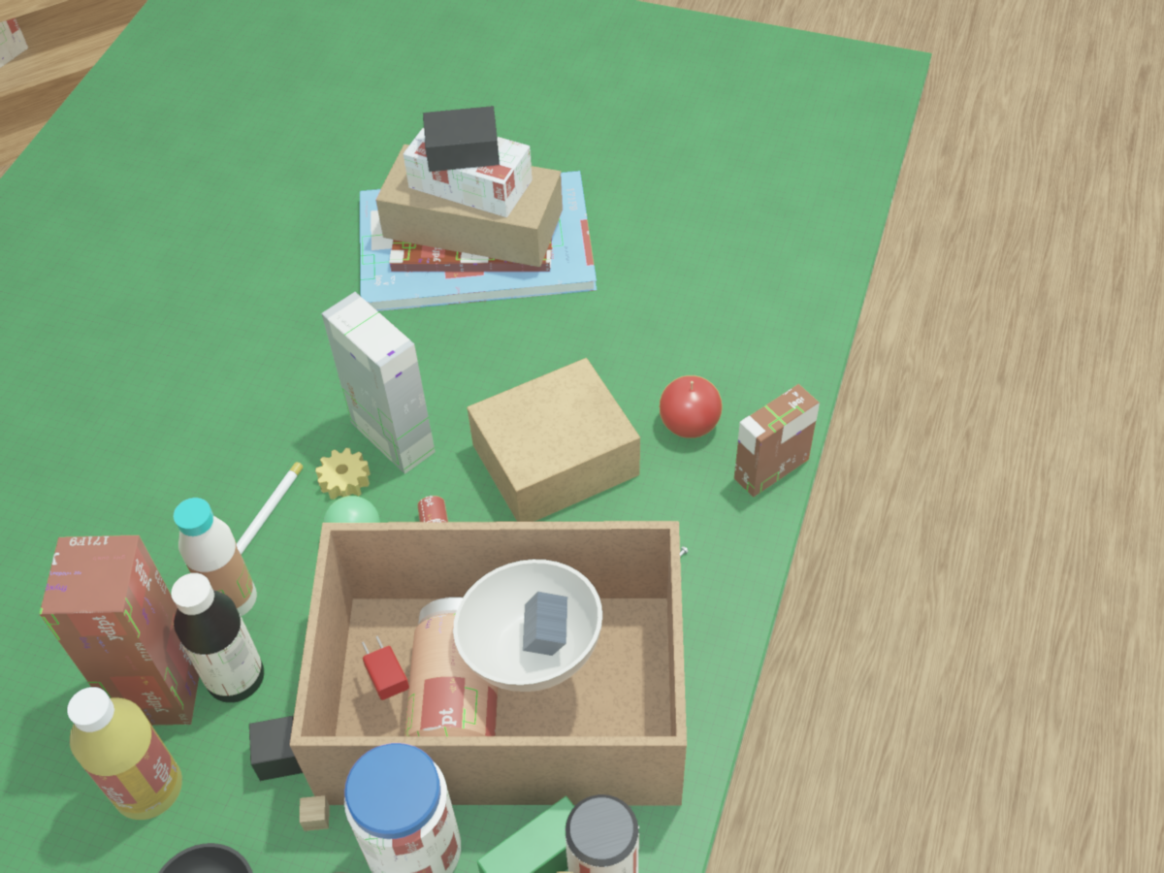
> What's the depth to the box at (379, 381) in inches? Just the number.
47.9
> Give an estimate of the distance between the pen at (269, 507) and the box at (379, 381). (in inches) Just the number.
7.2
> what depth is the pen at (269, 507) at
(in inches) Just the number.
51.0
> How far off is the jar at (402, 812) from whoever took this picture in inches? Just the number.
38.7
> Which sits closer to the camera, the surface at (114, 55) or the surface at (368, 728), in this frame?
surface at (368, 728)
